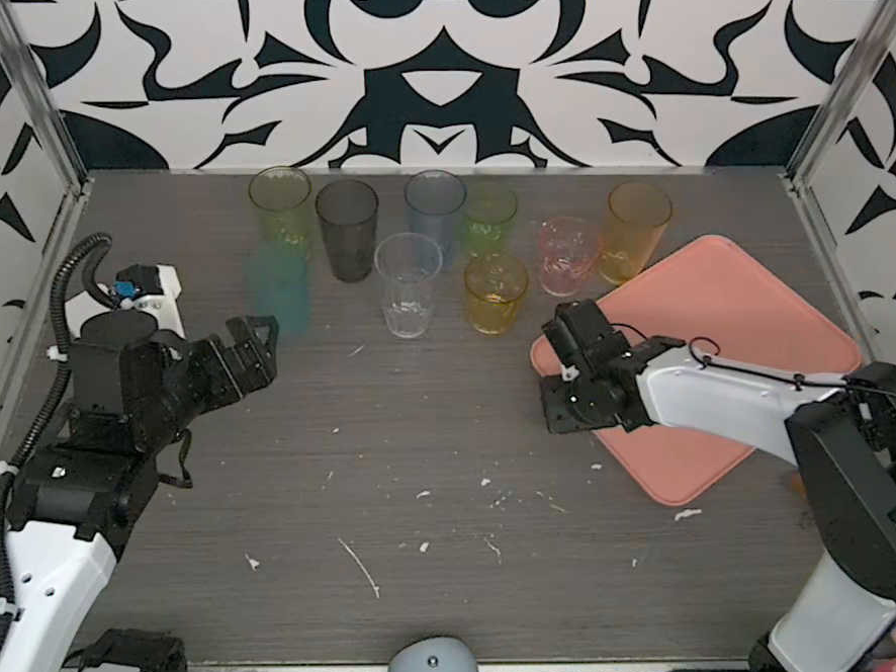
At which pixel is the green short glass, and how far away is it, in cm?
(488, 208), 107.4 cm
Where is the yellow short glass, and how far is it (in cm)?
(494, 283), 104.6 cm
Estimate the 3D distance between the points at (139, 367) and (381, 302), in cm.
47.3
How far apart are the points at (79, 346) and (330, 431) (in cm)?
45.2
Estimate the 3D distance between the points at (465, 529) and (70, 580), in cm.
49.7
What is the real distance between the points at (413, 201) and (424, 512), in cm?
39.1
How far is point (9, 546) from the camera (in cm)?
49.9
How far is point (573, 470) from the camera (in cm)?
91.9
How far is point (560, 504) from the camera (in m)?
0.891
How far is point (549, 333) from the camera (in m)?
0.808
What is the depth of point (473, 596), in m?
0.832
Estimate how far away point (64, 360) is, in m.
0.558
